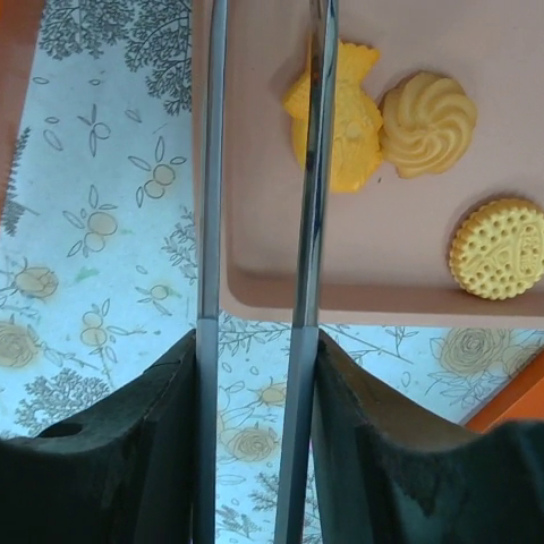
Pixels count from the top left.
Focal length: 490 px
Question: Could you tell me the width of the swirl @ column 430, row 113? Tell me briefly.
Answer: Approximately 3.6cm.

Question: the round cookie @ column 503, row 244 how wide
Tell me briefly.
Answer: Best guess: 4.8cm.

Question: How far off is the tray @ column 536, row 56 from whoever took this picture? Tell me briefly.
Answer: That's 19.8cm.

